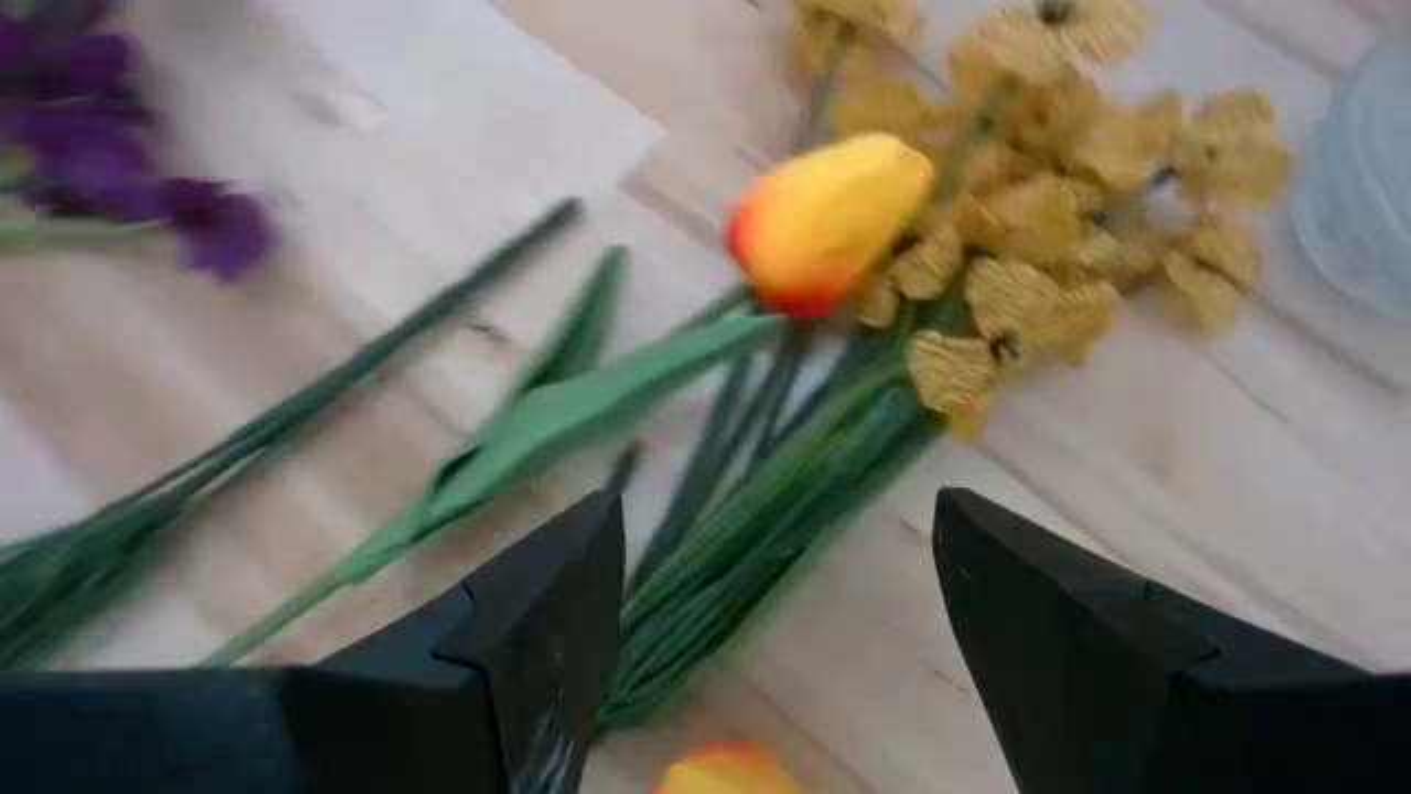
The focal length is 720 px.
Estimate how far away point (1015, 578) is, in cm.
8.1
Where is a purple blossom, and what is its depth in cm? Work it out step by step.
Position in the image: (217, 219)
Opposite edges: (197, 181), (243, 273)
Size in pixels = √((243 - 197)² + (273 - 181)²) = 103 px
True size ≈ 2.7 cm
Depth = focal length · true size / size in pixels = 720 · 2.7 / 103 = 18.9 cm
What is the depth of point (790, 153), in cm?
19.0
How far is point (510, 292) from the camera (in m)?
0.191
